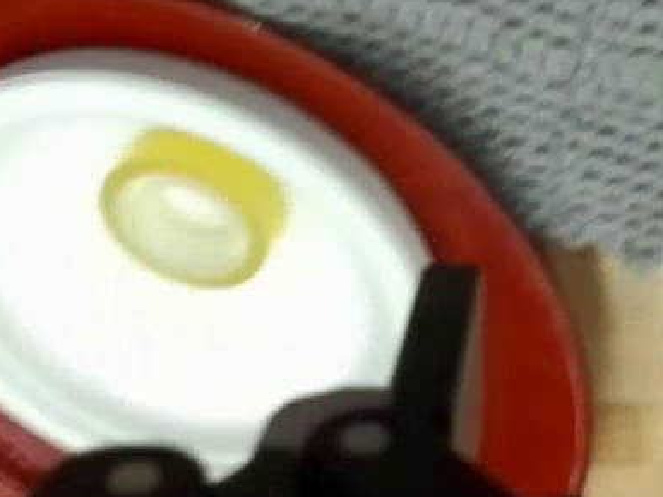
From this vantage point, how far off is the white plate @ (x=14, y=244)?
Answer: 36.4 cm
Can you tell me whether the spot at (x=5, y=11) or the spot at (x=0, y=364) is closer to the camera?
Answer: the spot at (x=5, y=11)
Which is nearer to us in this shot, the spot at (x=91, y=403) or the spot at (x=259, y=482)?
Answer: the spot at (x=259, y=482)
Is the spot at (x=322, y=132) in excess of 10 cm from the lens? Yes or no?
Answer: yes
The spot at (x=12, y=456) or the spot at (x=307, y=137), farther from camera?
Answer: the spot at (x=12, y=456)
